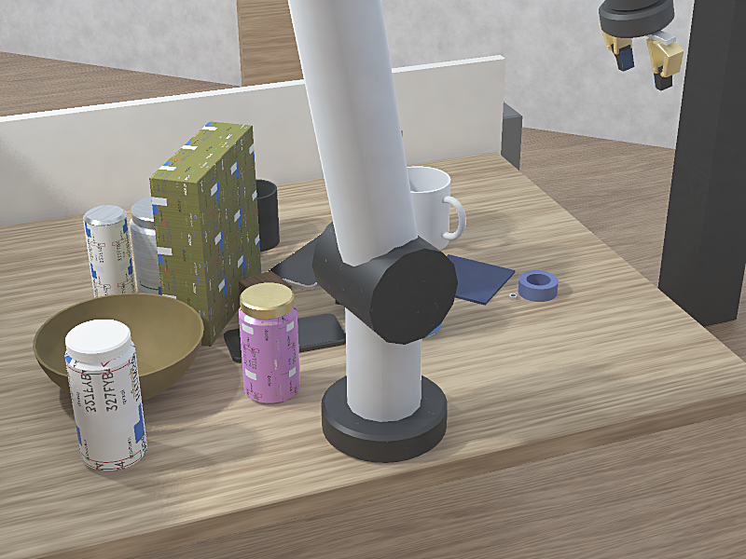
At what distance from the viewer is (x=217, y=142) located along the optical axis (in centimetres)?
141.9

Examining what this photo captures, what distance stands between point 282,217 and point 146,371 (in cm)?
43.9

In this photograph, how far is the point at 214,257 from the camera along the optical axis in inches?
54.95

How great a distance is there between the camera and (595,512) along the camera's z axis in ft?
6.920

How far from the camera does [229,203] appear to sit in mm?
1423

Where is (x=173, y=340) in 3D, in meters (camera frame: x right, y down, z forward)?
(-0.236, 0.072, 1.386)

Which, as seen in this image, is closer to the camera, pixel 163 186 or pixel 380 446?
pixel 380 446

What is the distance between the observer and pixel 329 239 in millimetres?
1179

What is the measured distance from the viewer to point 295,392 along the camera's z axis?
1316 mm

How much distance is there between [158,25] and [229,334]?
294.7 centimetres

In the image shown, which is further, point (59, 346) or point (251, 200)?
point (251, 200)

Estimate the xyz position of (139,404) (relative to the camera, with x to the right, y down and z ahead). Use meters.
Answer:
(-0.239, 0.128, 1.196)

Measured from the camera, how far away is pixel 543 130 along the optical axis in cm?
373.6

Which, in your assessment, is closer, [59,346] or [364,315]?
[364,315]

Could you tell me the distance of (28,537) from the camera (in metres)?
1.121

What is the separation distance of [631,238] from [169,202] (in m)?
1.953

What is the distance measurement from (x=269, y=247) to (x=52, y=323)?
378 mm
